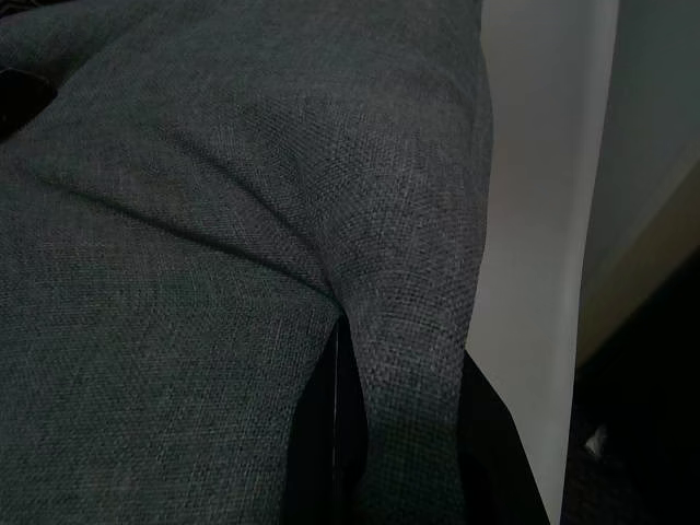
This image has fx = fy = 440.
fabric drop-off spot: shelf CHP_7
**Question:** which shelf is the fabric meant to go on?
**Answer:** it's meant to go on shelf CHP_7.

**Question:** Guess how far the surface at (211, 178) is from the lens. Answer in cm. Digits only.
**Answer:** 11.5

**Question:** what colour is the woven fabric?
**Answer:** the fabric is grey.

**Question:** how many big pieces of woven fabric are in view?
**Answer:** just one

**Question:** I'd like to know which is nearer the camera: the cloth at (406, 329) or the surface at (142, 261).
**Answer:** cloth at (406, 329)

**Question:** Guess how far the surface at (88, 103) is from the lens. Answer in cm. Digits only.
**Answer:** 13.8

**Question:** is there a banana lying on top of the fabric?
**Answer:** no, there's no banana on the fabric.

